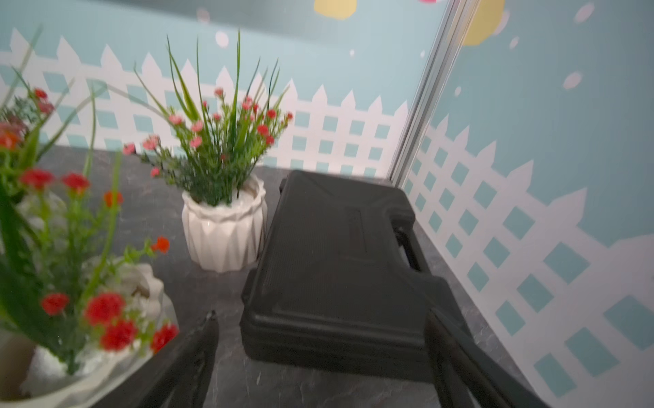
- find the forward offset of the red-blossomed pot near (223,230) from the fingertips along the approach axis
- About 12.9 cm along the axis.
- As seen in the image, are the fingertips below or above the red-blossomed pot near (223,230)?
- The fingertips appear below the red-blossomed pot near (223,230) in the image.
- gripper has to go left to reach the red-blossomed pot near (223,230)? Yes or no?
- yes
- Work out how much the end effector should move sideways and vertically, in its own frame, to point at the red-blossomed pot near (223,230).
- Go 10.1 cm to the left and 4.1 cm down.
